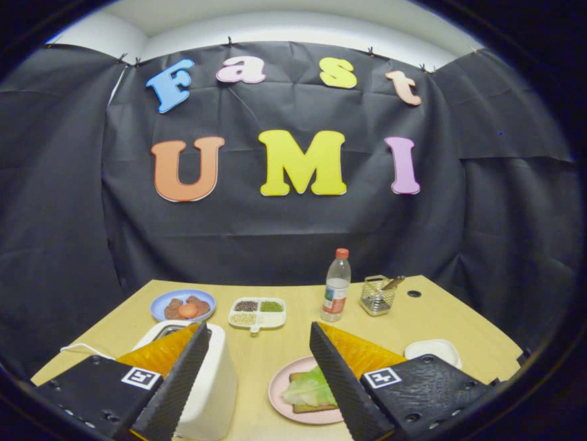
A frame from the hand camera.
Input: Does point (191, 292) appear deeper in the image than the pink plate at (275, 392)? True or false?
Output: true
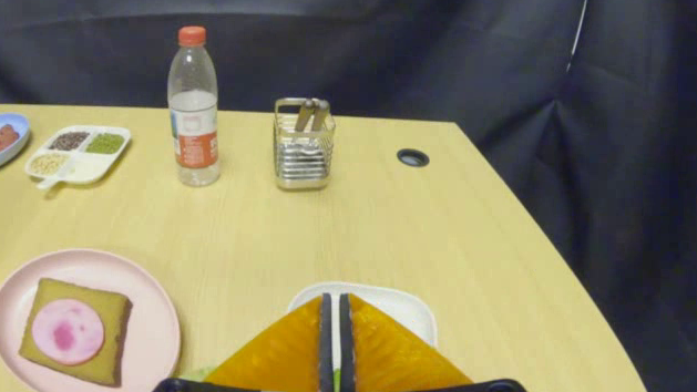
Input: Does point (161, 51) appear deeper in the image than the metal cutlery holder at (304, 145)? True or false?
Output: true
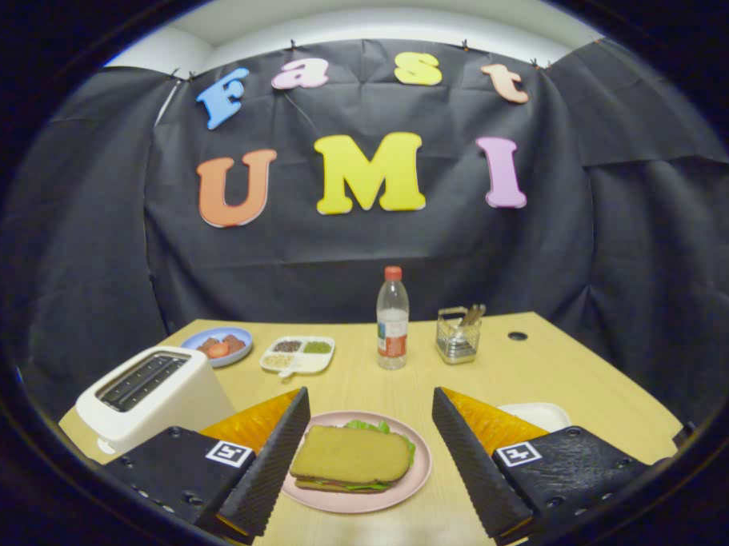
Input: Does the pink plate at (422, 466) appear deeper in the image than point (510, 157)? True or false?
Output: false
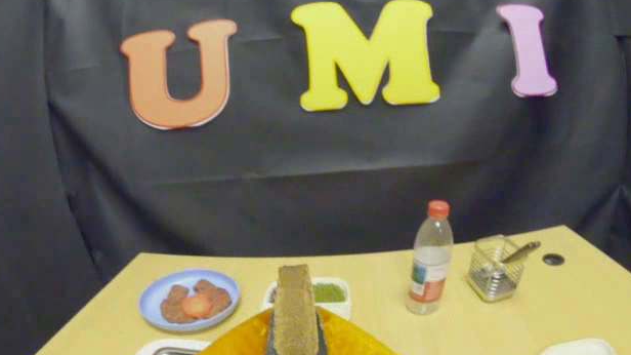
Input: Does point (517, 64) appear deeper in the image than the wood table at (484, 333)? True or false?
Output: true
